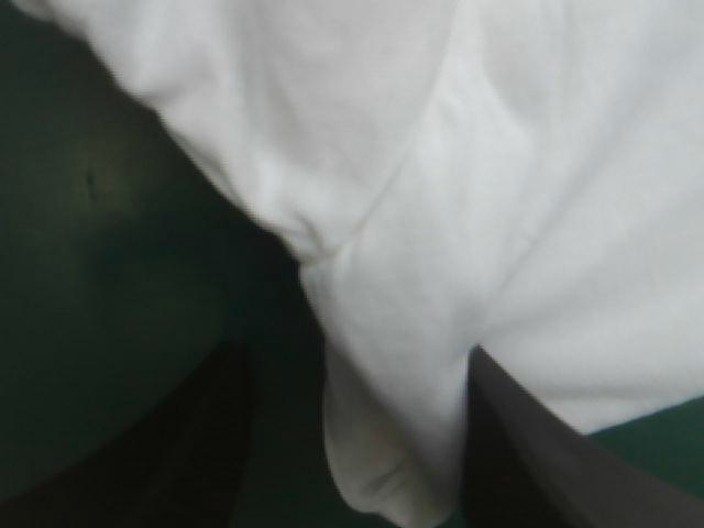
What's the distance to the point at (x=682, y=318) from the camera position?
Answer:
113 mm from the camera.
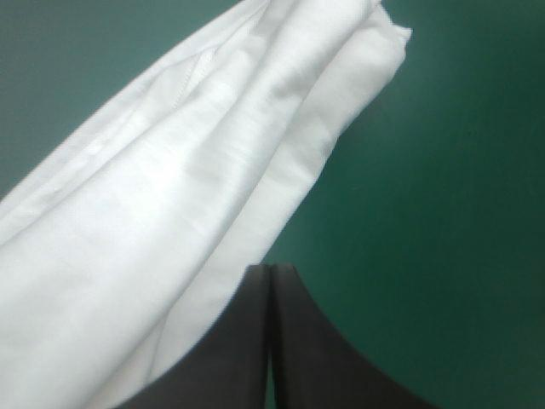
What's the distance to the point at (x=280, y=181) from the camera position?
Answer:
242 mm from the camera.
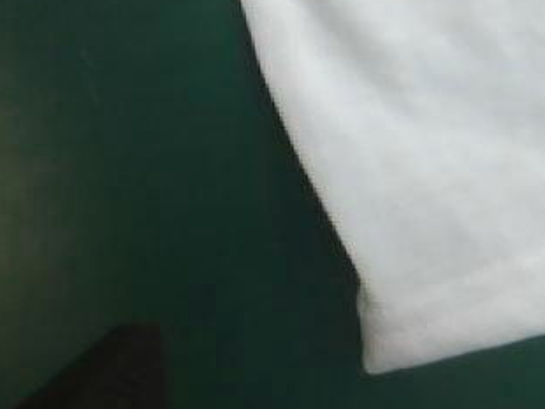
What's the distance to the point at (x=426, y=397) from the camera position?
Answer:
203 mm from the camera.
